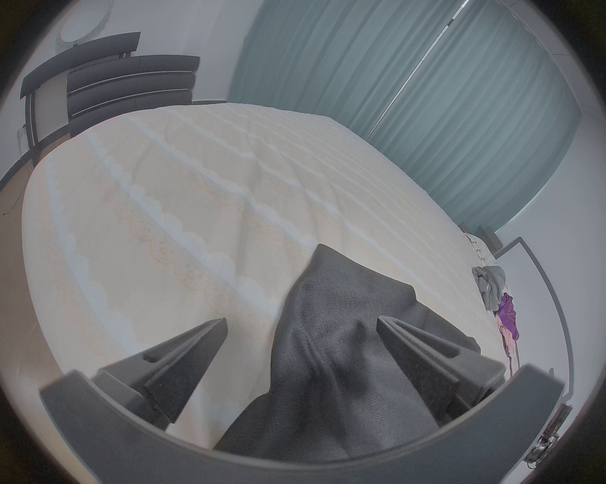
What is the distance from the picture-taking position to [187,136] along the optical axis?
181 mm

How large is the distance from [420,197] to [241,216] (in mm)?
889

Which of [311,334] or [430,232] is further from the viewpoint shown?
[430,232]

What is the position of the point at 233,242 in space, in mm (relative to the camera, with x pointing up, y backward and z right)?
(0, -125, -55)

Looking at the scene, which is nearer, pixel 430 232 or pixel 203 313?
pixel 203 313

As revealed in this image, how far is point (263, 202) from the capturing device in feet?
0.55

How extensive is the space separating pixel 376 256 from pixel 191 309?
0.688 feet

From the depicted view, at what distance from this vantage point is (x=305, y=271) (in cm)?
13.6

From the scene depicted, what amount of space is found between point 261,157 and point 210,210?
5.42 inches

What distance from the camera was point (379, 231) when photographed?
253 mm

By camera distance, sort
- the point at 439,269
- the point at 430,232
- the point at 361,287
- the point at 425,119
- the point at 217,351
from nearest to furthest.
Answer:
1. the point at 217,351
2. the point at 361,287
3. the point at 439,269
4. the point at 430,232
5. the point at 425,119

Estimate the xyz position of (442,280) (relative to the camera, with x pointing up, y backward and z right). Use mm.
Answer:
(-82, -278, 301)

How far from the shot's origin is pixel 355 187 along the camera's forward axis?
0.32 metres

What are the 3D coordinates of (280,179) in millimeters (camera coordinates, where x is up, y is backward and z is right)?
(84, -208, -29)

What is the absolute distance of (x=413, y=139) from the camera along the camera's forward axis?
1.08 m

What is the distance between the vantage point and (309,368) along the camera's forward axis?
82mm

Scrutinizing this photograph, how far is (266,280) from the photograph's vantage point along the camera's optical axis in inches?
4.76

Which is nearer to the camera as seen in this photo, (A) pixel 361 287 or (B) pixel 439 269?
(A) pixel 361 287

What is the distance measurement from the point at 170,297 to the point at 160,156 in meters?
0.17

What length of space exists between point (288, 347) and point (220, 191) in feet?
0.49

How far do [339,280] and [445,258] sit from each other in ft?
1.41

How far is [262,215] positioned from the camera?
0.16 m

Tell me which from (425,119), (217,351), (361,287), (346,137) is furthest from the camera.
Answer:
(425,119)
